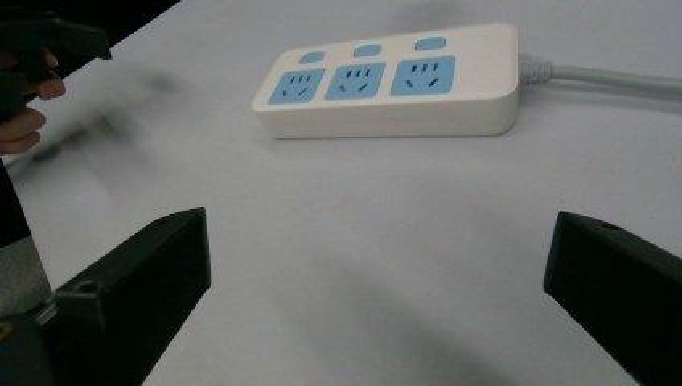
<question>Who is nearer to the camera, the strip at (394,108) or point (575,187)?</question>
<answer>It's point (575,187).</answer>
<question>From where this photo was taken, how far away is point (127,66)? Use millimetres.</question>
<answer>About 431 millimetres from the camera.</answer>
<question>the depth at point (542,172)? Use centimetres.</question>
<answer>Maybe 17.0 centimetres.</answer>
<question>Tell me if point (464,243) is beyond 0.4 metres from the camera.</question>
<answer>No</answer>
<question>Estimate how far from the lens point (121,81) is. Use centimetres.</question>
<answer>I'd say 41.1 centimetres.</answer>
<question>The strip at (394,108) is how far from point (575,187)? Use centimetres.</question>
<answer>Looks like 9.7 centimetres.</answer>
